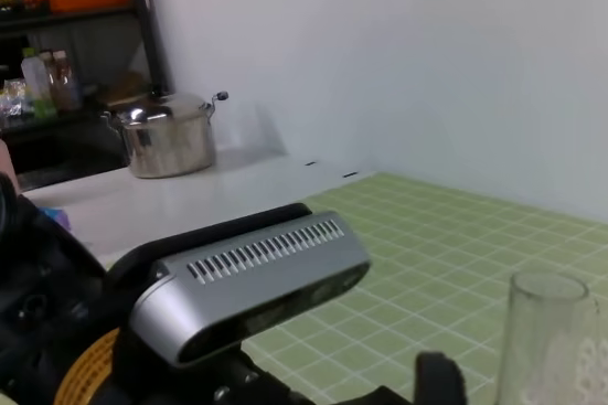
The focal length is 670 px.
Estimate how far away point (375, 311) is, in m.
0.733
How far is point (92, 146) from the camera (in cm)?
230.5
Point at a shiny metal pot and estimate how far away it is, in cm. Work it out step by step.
Position in the image: (166, 131)
Edge pixels: (165, 96), (172, 176)
Size in pixels = √((172 − 165)² + (176 − 96)²) = 80 px
True size ≈ 19.0 cm
Depth = focal length × true size ÷ size in pixels = 670 × 19.0 ÷ 80 = 159.1 cm
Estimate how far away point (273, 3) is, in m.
1.384
